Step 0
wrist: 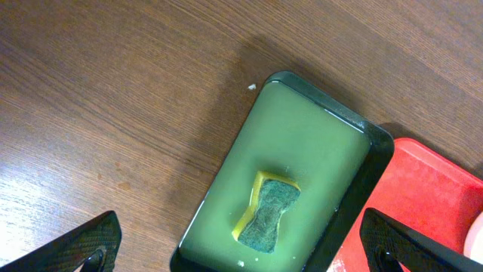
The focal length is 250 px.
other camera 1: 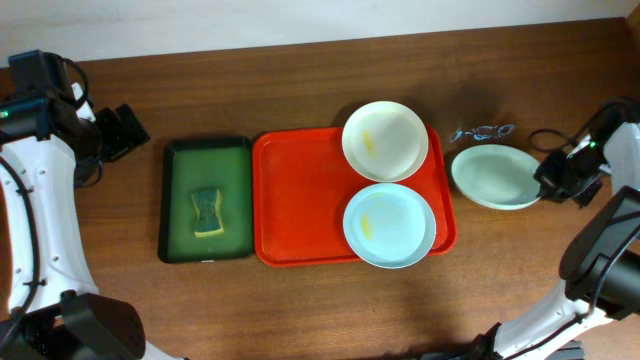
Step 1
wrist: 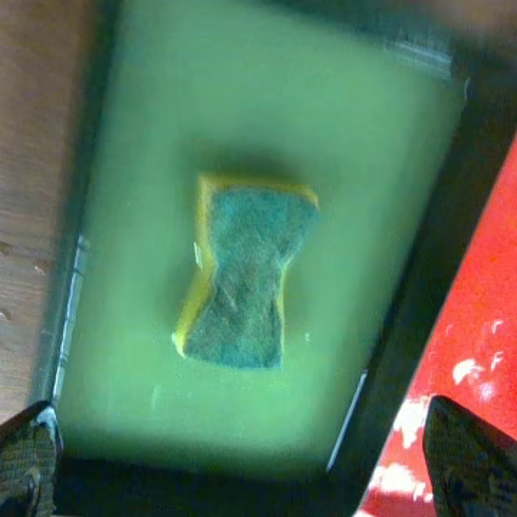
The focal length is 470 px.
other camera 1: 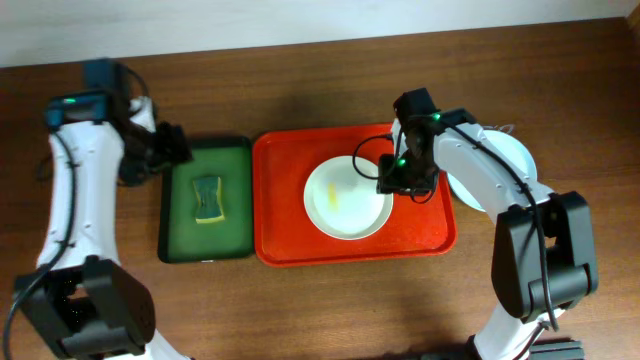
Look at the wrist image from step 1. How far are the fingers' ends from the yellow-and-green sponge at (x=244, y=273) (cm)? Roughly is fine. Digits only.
13

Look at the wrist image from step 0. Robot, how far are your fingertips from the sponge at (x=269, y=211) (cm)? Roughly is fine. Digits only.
21

